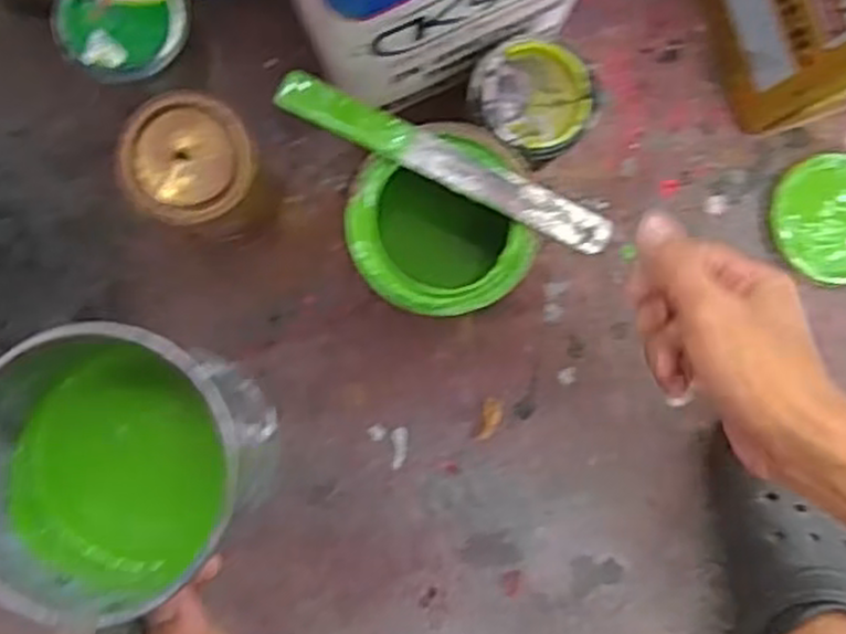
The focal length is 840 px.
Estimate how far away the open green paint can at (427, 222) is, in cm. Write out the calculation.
Edges: (343, 236), (537, 236)
Real size ≈ 12.4 cm
Size in the image = 537 - 343 = 194 px
Distance from the camera = focal length × real size / size in the image = 840 × 12.4 / 194 = 53.7 cm
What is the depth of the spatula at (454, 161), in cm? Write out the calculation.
Edges: (281, 83), (610, 241)
Real size ≈ 20.4 cm
Size in the image = √((610 - 281)² + (241 - 83)²) = 365 px
Distance from the camera = focal length × real size / size in the image = 840 × 20.4 / 365 = 46.9 cm
